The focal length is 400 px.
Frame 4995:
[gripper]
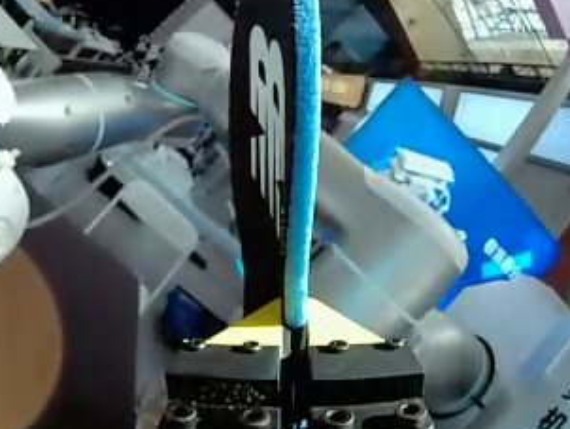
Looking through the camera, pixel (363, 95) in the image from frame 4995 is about 5.54 metres away.
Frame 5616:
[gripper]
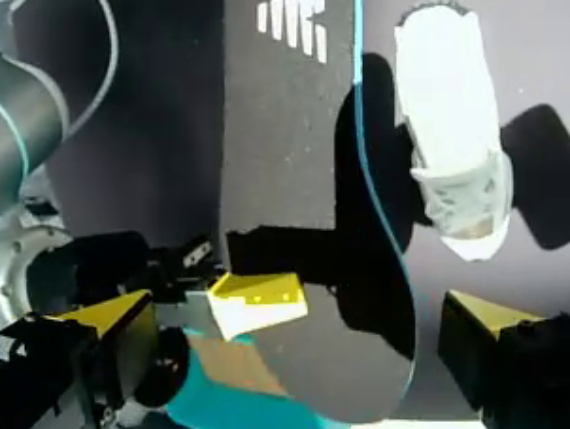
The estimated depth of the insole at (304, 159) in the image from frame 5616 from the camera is 0.16 metres.
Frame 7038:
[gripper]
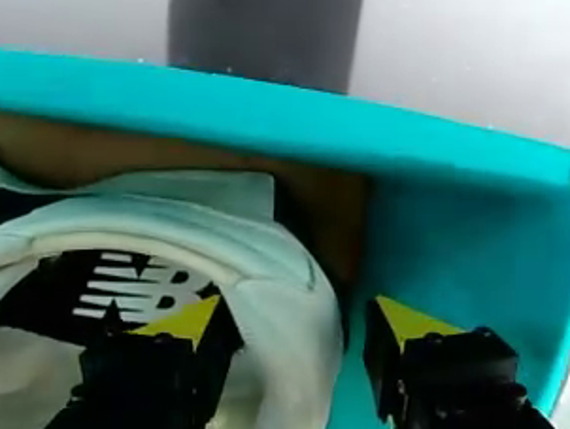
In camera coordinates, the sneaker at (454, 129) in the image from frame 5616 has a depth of 0.33 metres.
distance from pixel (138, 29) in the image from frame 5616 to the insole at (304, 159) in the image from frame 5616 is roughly 0.54 metres
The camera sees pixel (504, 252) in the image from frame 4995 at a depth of 1.42 metres.
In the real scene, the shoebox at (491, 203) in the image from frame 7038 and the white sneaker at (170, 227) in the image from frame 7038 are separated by 0.09 metres, point to point.
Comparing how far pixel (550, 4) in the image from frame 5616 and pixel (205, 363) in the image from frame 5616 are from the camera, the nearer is pixel (550, 4) in the image from frame 5616.
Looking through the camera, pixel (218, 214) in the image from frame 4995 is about 2.26 metres away.
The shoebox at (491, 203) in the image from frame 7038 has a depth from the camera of 0.10 metres.
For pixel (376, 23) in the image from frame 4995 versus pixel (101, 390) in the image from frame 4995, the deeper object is pixel (376, 23) in the image from frame 4995.
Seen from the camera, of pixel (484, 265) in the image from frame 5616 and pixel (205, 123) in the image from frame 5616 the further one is pixel (205, 123) in the image from frame 5616.
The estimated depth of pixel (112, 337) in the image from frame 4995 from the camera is 0.75 metres.
